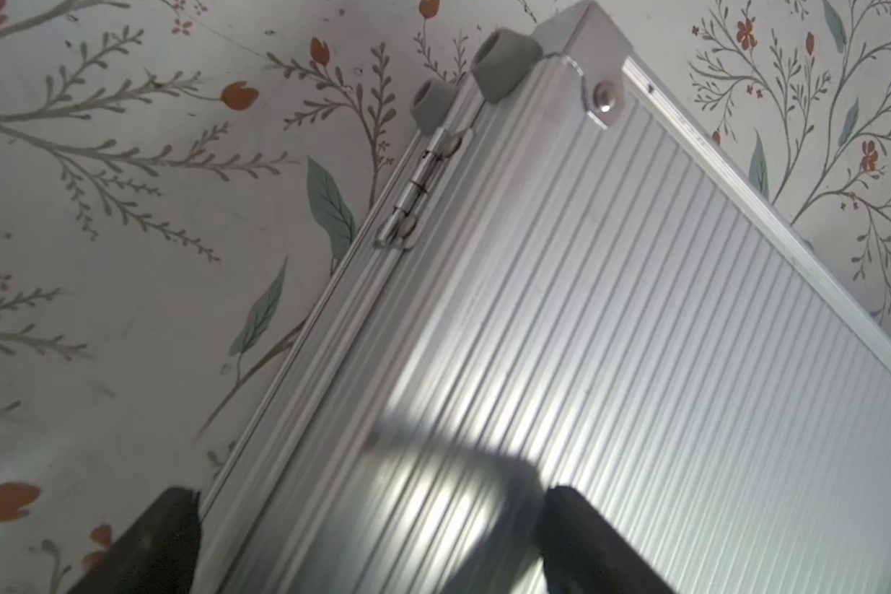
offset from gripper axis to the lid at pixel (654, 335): Right by 2.4 inches; up by 0.9 inches.
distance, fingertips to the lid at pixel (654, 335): 2.7 inches.
